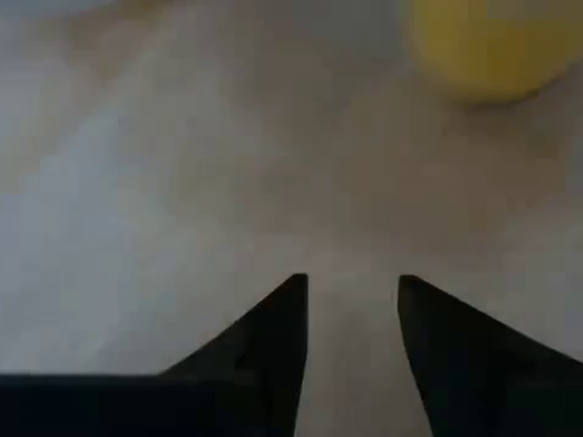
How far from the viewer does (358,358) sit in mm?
132

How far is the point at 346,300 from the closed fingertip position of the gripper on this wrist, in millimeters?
34

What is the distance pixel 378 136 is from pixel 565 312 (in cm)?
9.4

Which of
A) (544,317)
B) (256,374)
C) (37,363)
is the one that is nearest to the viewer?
(256,374)

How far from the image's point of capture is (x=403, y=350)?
130 mm

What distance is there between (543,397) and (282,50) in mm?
192

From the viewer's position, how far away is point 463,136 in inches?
6.07

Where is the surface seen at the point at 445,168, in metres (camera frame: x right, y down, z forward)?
(0.060, -0.020, 0.151)

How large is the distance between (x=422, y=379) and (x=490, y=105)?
12.2 centimetres

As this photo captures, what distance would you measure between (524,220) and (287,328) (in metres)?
0.104

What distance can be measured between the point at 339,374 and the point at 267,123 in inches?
4.48

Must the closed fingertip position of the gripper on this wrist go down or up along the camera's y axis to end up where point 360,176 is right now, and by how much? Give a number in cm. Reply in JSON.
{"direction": "up", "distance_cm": 3.7}

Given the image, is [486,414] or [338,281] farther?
[338,281]

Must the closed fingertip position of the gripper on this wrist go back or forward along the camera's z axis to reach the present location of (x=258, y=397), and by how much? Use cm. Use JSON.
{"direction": "back", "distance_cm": 5.6}

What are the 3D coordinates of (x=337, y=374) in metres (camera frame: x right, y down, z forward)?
(0.016, 0.053, 0.132)

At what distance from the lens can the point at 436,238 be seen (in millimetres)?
141

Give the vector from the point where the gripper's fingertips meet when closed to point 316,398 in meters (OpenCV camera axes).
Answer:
(-0.008, 0.040, 0.022)

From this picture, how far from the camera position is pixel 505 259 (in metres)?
0.131

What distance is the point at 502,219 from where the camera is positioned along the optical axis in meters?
0.137

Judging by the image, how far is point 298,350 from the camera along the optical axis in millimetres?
84

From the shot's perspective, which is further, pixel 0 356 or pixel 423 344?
pixel 0 356

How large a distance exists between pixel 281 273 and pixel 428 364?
7.8 centimetres

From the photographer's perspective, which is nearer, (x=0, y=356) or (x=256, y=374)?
(x=256, y=374)

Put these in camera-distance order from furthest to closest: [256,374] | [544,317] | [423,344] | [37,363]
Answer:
1. [37,363]
2. [544,317]
3. [423,344]
4. [256,374]

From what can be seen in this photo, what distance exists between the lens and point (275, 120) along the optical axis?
18.4 cm

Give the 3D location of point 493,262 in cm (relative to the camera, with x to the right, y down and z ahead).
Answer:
(7.0, 1.5, 13.2)

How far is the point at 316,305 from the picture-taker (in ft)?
0.472
